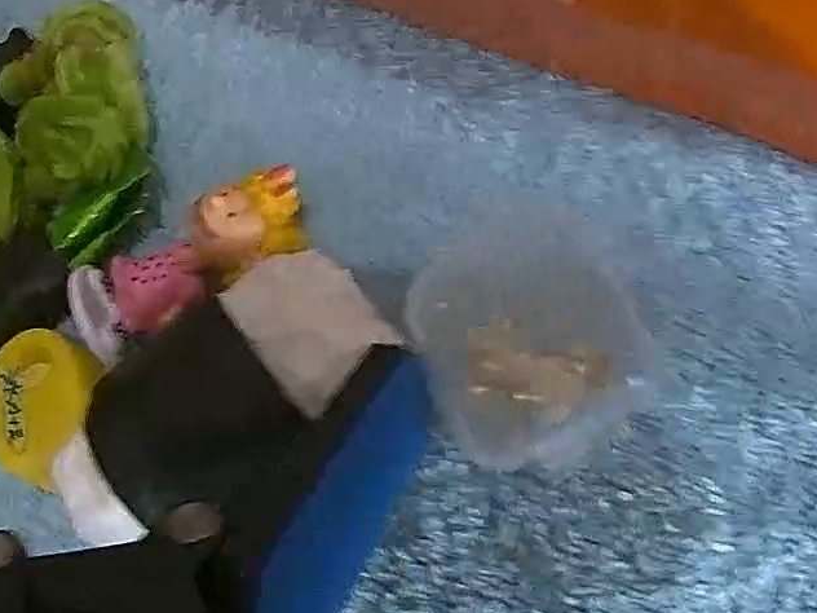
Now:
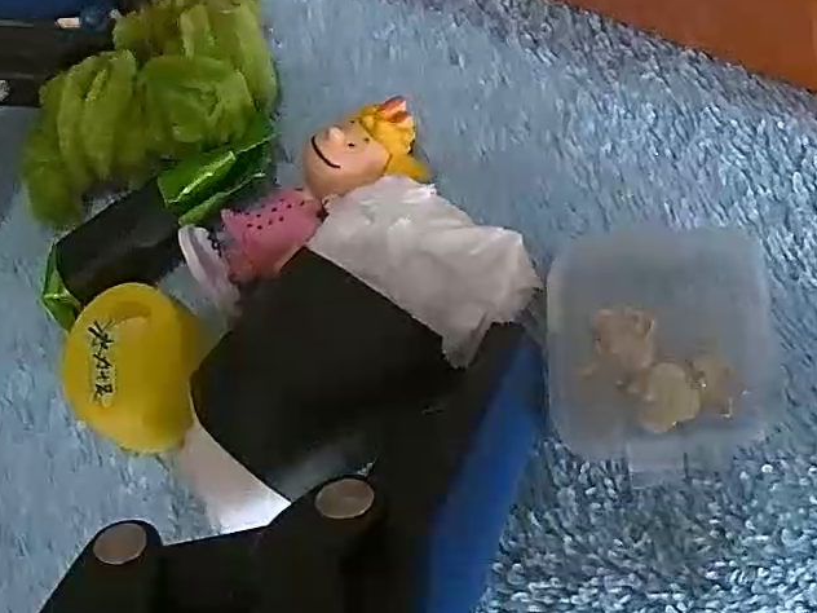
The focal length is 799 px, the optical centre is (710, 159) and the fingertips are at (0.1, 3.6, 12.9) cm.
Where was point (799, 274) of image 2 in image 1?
[656, 300]
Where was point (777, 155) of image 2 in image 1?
[636, 181]
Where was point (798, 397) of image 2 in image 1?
[653, 424]
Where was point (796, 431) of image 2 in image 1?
[652, 459]
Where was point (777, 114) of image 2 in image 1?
[638, 138]
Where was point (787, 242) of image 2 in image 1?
[645, 268]
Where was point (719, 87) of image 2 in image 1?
[581, 111]
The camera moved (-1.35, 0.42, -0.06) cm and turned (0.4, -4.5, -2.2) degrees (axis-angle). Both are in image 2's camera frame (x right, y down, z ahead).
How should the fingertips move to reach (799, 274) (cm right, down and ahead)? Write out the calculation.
Match in image 1: (656, 300)
Lens distortion: small
Corrected for the turn = (656, 300) rotated by (-0.4, 4.5, 2.2) degrees = (713, 304)
Disparity in x = 713 − 799 = -86 px
Pixels from centre = 713 − 710 = 3 px
Depth = (focal length × move right − pixels from centre × move ahead) ÷ disparity = (799 × (-1.35) − 3 × (-0.06)) ÷ (-86) = (-1078.65 − (-0.18)) ÷ (-86) = -1078.47 ÷ (-86) = 12.5 cm
Right of the camera = (x − centre x) × depth ÷ focal length = (799 − 710) × 12.5 ÷ 799 = 1.4 cm
Down from the camera = (y − centre y) × depth ÷ focal length = (274 − 159) × 12.5 ÷ 799 = 1.8 cm
Offset = (right, down, depth) − fingertips = (1.4, 1.8, 12.5) − (0.1, 3.6, 12.9) = (1.3, -1.8, -0.4) cm
Between the fingers? no
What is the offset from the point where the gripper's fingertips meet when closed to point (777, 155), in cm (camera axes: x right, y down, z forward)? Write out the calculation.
Match in image 1: (636, 181)
Lens distortion: small
Corrected for the turn = (636, 181) rotated by (-0.4, 4.5, 2.2) degrees = (698, 185)
Disparity in x = 698 − 777 = -79 px
Pixels from centre = 698 − 710 = -12 px
Depth = (focal length × move right − pixels from centre × move ahead) ÷ disparity = (799 × (-1.35) − (-12) × (-0.06)) ÷ (-79) = (-1078.65 − 0.72) ÷ (-79) = -1079.37 ÷ (-79) = 13.7 cm
Right of the camera = (x − centre x) × depth ÷ focal length = (777 − 710) × 13.7 ÷ 799 = 1.1 cm
Down from the camera = (y − centre y) × depth ÷ focal length = (155 − 159) × 13.7 ÷ 799 = -0.1 cm
Offset = (right, down, depth) − fingertips = (1.1, -0.1, 13.7) − (0.1, 3.6, 12.9) = (1.0, -3.7, 0.8) cm
Between the fingers? no
